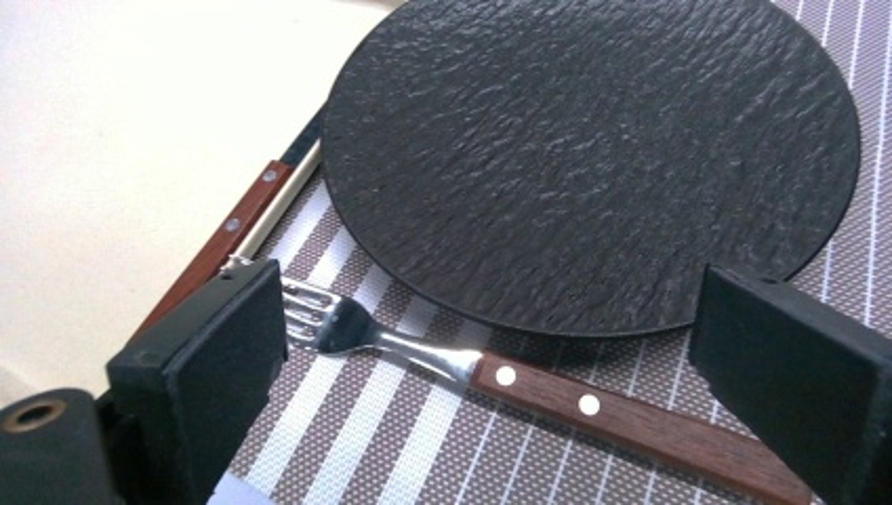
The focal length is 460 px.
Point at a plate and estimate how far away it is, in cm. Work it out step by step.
Location: (594, 158)
Edge pixels: (325, 168), (857, 168)
Size in the image = 857 - 325 = 532 px
Actual size ≈ 19.7 cm
Distance from the camera = focal length · actual size / size in the image = 460 · 19.7 / 532 = 17.0 cm
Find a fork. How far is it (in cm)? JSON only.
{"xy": [526, 384], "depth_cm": 14.7}
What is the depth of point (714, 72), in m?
0.197
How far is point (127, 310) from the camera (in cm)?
19.3
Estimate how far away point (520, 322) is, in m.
0.147
